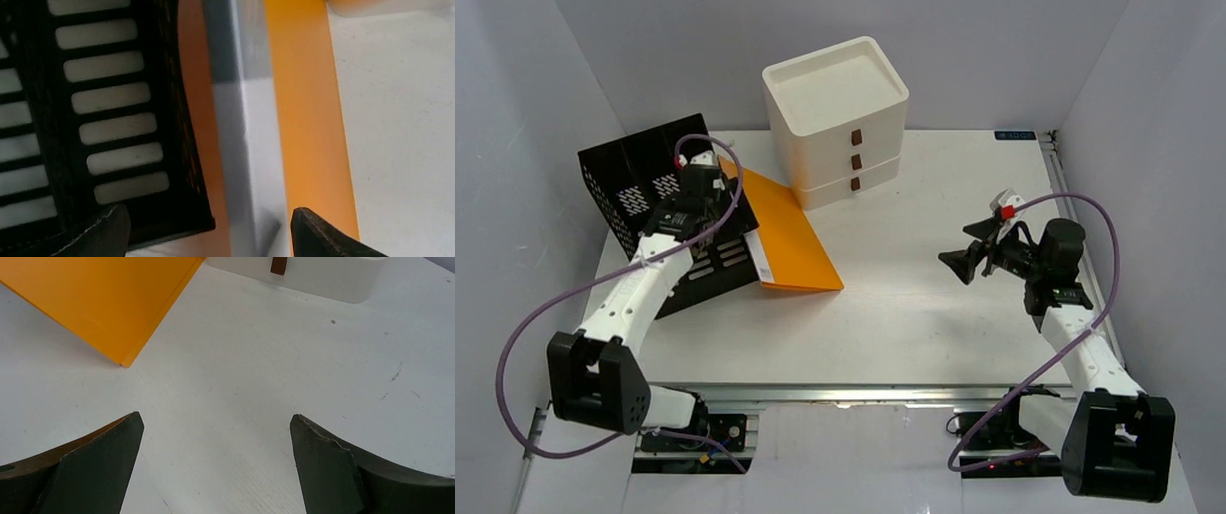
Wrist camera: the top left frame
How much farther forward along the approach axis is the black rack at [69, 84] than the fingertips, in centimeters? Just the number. 14.2
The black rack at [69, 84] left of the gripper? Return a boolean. true
